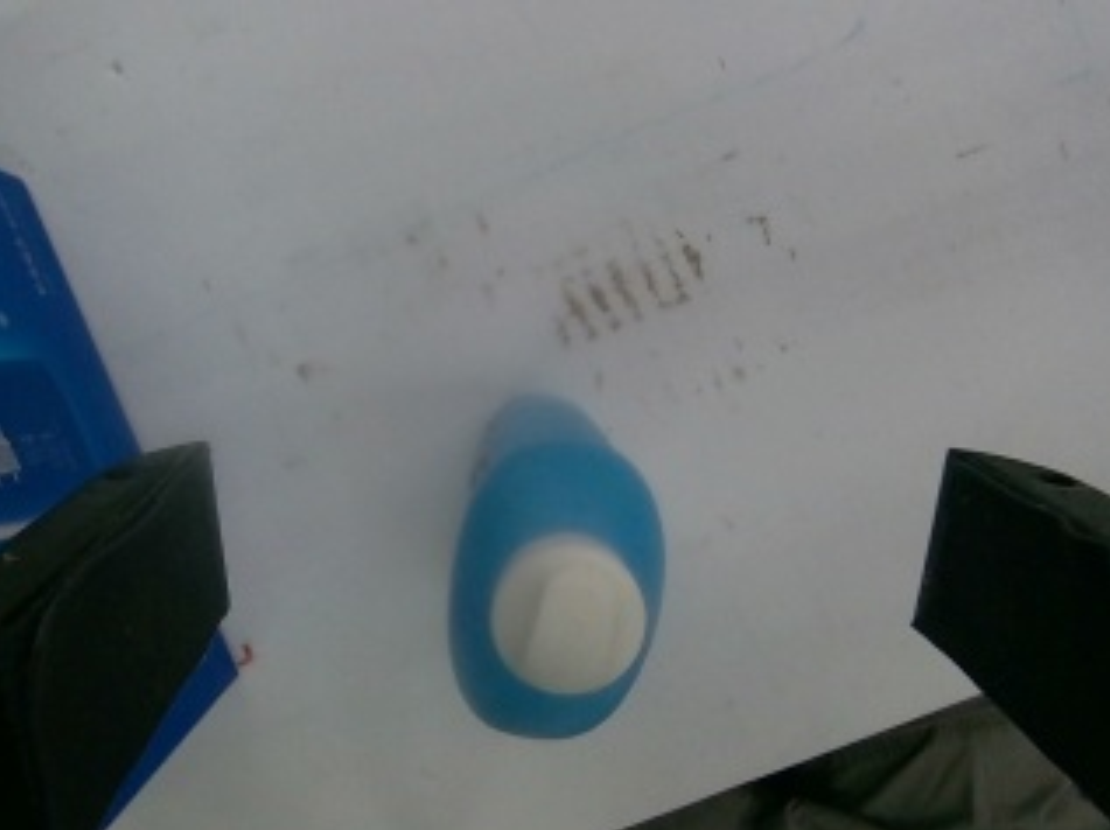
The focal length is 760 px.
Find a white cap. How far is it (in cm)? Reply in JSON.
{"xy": [565, 614], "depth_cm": 15.7}
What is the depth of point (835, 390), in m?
0.343
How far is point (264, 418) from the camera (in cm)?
34.6
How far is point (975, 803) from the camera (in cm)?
45.6
